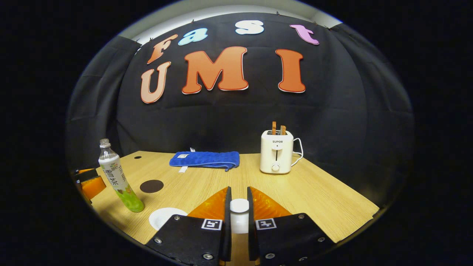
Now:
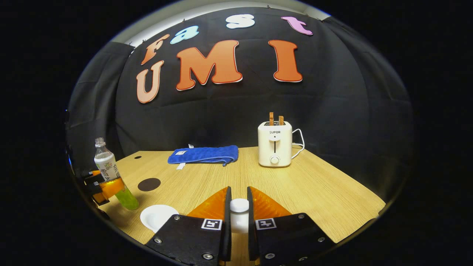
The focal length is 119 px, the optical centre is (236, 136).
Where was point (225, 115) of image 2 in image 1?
[229, 121]
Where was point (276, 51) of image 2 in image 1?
[283, 60]
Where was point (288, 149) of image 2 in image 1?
[289, 158]
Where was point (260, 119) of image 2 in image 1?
[262, 127]
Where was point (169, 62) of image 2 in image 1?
[175, 64]
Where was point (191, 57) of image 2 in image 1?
[198, 60]
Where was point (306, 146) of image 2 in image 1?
[305, 155]
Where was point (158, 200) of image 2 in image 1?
[163, 203]
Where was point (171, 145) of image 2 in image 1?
[172, 147]
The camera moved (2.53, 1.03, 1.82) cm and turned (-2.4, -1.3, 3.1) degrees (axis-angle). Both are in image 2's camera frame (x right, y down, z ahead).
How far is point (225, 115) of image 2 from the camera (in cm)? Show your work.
Same point in image 1: (229, 121)
Lens distortion: small
Corrected for the turn = (229, 121) rotated by (2.4, 1.3, -3.1) degrees = (231, 116)
Disparity in x = 231 − 225 = 6 px, too small to triangulate
Estimated depth ≈ 58.5 cm
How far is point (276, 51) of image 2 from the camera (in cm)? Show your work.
Same point in image 1: (283, 60)
Lens distortion: too large to triangulate
Estimated depth ≈ 42.1 cm
